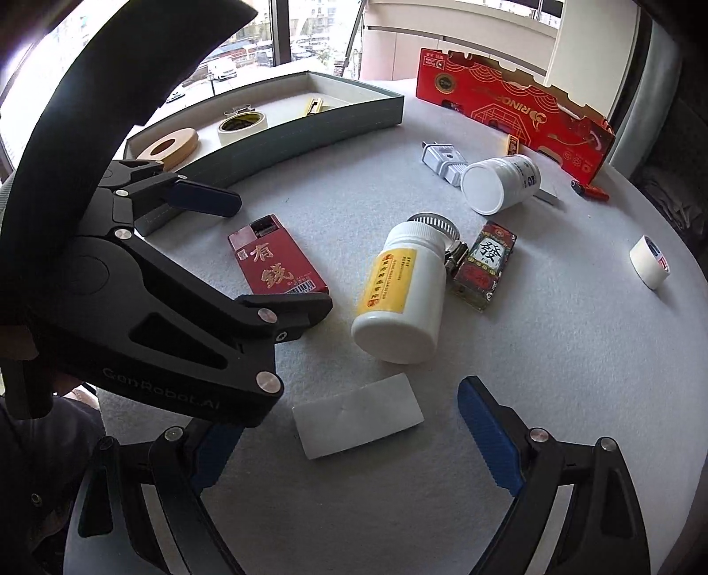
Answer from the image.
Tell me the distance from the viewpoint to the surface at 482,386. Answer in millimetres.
Around 99 millimeters.

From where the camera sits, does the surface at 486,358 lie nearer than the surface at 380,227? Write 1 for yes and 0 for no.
1

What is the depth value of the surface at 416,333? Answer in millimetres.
Estimated at 95 millimeters.

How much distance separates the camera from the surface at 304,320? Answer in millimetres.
Its depth is about 109 millimeters.

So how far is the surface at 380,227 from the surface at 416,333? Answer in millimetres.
Somewhere around 94 millimeters.

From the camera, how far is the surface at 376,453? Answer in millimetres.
Close to 102 millimeters.

